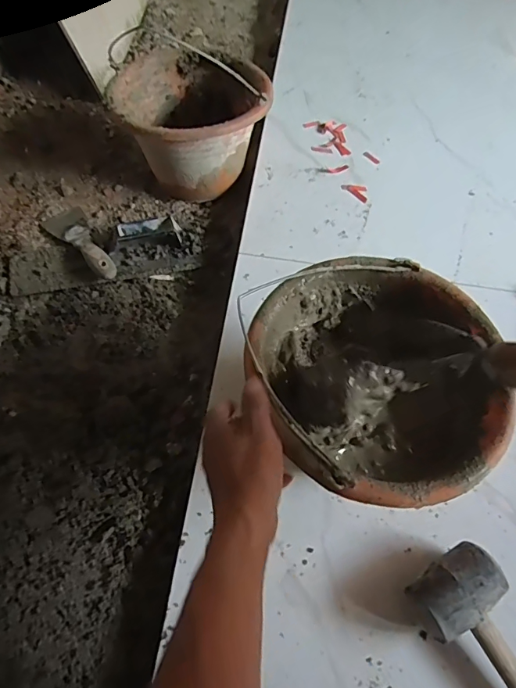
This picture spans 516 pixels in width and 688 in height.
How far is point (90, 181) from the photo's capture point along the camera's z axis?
2.706 ft

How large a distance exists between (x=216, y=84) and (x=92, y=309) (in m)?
0.459

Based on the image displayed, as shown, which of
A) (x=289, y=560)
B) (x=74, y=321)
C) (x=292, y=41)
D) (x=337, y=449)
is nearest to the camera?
(x=337, y=449)

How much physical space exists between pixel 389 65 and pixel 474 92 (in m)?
0.194

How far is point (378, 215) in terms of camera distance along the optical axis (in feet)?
2.447

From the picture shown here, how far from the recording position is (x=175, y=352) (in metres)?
0.647

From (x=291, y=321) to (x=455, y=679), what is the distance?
0.398 metres

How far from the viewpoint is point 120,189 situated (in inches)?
32.34

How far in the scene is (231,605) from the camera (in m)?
0.252

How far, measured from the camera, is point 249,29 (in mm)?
1130

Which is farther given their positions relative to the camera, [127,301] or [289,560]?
[127,301]

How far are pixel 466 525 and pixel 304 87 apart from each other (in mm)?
857

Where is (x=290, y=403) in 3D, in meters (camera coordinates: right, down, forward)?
(0.033, 0.061, 0.451)

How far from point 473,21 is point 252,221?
92.1 cm

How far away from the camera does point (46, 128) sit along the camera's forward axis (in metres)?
0.905

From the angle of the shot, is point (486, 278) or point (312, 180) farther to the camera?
point (312, 180)

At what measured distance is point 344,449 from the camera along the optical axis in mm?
426

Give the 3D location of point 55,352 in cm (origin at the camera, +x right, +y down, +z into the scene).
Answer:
(-30.0, 1.3, 66.0)

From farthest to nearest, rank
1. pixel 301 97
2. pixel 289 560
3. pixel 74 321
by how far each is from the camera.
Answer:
1. pixel 301 97
2. pixel 74 321
3. pixel 289 560

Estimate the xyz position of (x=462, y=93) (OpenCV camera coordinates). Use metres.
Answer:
(0.434, -0.532, 0.944)

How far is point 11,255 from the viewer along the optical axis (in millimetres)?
726

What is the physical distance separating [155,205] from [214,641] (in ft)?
2.358

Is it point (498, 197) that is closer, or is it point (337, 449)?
point (337, 449)
